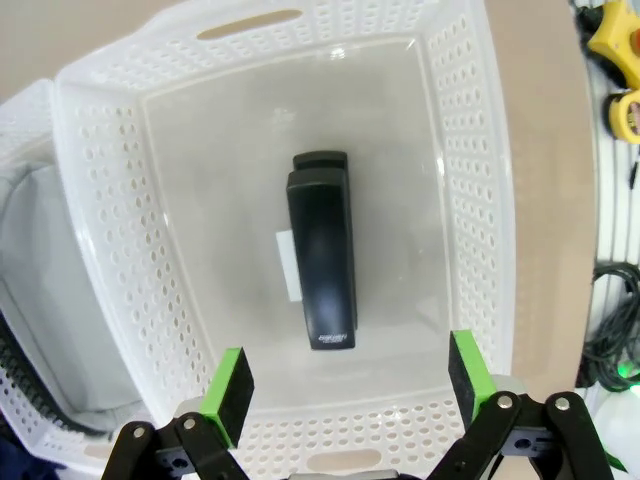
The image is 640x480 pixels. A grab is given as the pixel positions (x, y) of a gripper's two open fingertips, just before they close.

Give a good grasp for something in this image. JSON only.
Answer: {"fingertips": [[283, 258], [367, 250]]}

